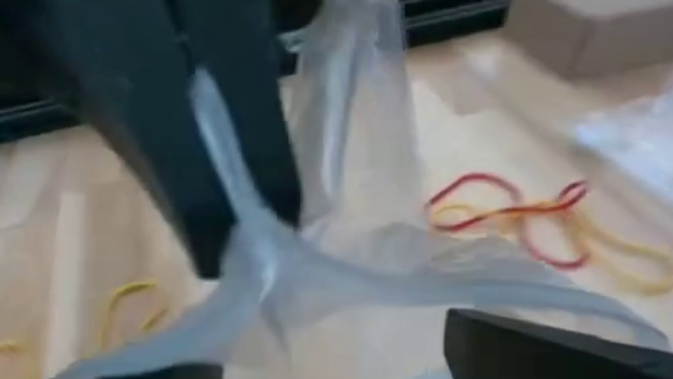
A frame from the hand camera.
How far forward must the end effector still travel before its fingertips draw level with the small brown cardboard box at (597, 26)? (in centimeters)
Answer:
30.0cm from the fingertips.
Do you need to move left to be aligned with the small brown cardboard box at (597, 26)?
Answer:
No
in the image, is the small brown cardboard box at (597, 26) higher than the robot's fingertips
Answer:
Yes.
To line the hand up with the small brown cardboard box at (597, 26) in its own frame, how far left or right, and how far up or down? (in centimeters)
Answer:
It's 22.5cm right and 8.7cm up in the gripper's frame.
